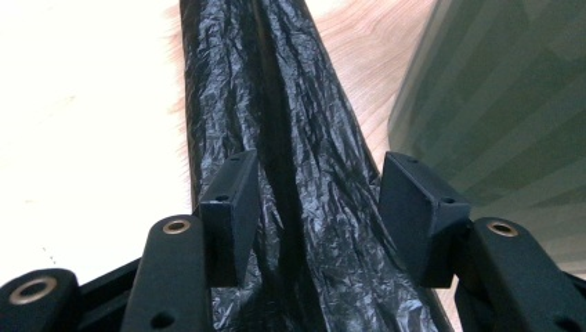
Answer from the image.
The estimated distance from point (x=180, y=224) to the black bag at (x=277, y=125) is 115 mm.
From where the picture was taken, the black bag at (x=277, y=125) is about 179 mm away.
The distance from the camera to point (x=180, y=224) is 72 mm.
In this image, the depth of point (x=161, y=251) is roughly 62 mm.
